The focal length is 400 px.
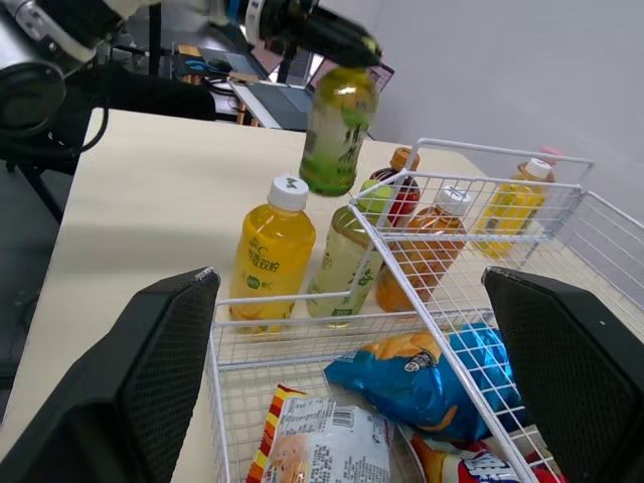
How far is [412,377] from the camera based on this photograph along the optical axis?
26.1cm

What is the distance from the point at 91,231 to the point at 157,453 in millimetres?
438

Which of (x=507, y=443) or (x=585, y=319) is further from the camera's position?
(x=507, y=443)

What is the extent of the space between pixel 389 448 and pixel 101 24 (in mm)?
379

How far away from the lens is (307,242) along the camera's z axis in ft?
1.06

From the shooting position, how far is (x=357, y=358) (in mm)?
326

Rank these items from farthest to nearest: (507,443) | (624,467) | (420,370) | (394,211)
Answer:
(394,211) → (420,370) → (507,443) → (624,467)

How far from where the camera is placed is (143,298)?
2.91 inches

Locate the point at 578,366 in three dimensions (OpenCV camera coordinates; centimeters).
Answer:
(4.4, 2.1, 6.7)

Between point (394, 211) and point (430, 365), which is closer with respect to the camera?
point (430, 365)

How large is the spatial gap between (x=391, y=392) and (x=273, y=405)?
94 mm

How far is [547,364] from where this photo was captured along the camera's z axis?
0.247 ft

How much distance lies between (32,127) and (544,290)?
1.257ft

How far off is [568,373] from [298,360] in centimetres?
31.8

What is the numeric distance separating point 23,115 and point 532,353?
0.38 metres

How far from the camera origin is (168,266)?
16.72 inches

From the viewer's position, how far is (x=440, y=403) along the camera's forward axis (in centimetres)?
25.1

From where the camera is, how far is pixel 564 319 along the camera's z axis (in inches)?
2.78

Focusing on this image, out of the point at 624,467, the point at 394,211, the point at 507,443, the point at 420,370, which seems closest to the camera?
the point at 624,467

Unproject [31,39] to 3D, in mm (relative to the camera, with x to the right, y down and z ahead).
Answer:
(-215, -150, 286)

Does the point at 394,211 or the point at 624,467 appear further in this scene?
the point at 394,211

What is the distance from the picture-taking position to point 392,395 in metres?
0.27

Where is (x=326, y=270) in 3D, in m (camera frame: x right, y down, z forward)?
(0.003, 0.025, 0.377)
